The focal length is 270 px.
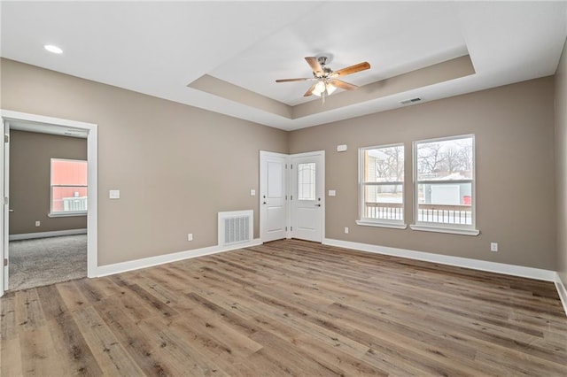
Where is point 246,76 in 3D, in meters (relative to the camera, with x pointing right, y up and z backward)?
(-0.59, 1.79, -4.31)

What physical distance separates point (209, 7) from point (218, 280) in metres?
3.14

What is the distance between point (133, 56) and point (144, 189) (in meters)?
2.02

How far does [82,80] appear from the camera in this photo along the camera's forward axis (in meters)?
3.77

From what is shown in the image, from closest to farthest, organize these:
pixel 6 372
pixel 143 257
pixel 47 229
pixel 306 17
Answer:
1. pixel 6 372
2. pixel 306 17
3. pixel 143 257
4. pixel 47 229

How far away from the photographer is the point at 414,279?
3.70 meters

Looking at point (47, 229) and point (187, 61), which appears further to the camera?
point (47, 229)

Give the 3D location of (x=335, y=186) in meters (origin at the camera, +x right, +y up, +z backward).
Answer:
(1.14, 0.05, -5.93)

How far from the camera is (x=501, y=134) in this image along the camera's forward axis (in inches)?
156

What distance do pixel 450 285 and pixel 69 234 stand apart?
917 centimetres

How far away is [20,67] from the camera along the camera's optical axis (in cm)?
331

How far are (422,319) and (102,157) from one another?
177 inches

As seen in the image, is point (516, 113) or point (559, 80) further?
point (516, 113)

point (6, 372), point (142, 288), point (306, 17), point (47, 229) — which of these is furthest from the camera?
point (47, 229)

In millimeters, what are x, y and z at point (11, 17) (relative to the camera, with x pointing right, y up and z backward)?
(-2508, 1578, -2482)

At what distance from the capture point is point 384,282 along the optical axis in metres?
3.55

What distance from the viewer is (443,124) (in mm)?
4504

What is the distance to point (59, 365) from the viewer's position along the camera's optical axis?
1.92m

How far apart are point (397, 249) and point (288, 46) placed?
154 inches

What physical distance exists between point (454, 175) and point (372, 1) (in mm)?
3124

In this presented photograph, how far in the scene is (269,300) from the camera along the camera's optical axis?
300 centimetres

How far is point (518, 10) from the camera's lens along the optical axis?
2.33 m
